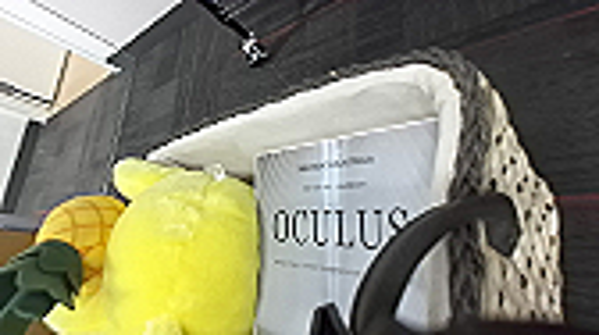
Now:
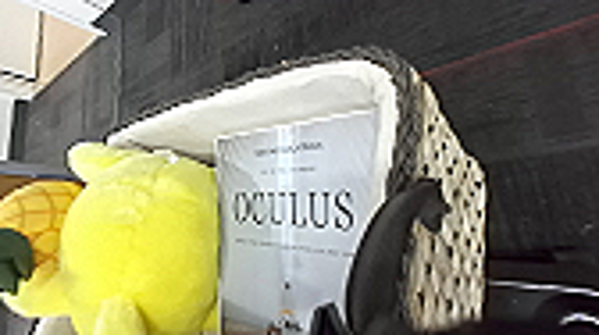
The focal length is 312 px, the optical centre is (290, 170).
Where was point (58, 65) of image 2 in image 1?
[73, 93]
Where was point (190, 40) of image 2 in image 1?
[195, 95]
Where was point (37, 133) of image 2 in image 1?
[40, 158]
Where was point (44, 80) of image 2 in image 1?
[61, 103]
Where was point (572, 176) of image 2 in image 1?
out of view
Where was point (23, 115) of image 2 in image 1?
[33, 136]
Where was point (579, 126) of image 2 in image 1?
out of view
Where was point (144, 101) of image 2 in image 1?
[140, 151]
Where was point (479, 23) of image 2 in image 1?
[550, 150]
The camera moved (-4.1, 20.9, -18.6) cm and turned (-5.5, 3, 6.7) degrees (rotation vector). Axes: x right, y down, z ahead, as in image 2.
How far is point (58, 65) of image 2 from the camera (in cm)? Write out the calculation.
Match in image 1: (73, 93)
Lens distortion: small
Corrected for the turn = (73, 93) rotated by (5.5, -3, -6.7) degrees = (32, 86)
Disparity in x = 32 - 58 = -26 px
Pixels from centre = 32 - 290 = -258 px
Depth = (focal length * move right - pixels from centre * move ahead) / disparity = (312 * (-4.1) - (-258) * (-18.6)) / (-26) = (-1279.2 - 4798.8) / (-26) = -6078 / (-26) = 233.8 cm
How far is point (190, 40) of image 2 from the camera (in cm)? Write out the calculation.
Match in image 1: (195, 95)
Lens distortion: small
Corrected for the turn = (195, 95) rotated by (5.5, -3, -6.7) degrees = (164, 74)
Disparity in y = 74 - 40 = 34 px
Pixels from centre = 74 - 170 = -96 px
Depth = (focal length * move down - pixels from centre * move ahead) / disparity = (312 * 20.9 - (-96) * (-18.6)) / 34 = (6520.8 - 1785.6) / 34 = 4735.2 / 34 = 139.3 cm
